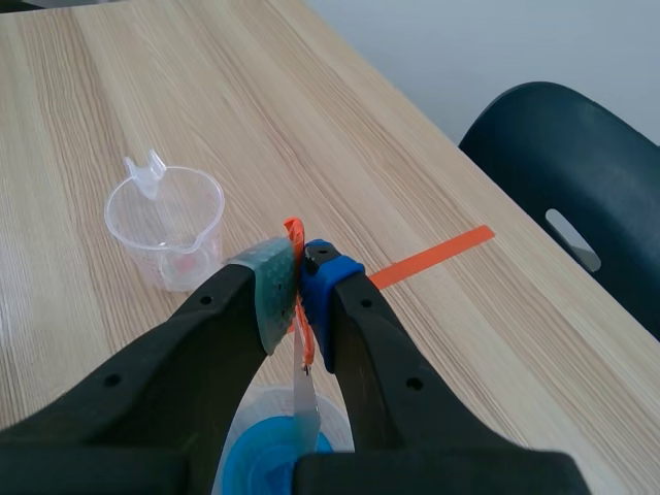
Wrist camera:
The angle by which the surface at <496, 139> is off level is 65°.
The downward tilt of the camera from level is 53°.
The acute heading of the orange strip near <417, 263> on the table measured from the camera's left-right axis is 29°.
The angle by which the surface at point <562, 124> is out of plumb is 45°.
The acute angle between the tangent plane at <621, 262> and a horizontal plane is 83°.
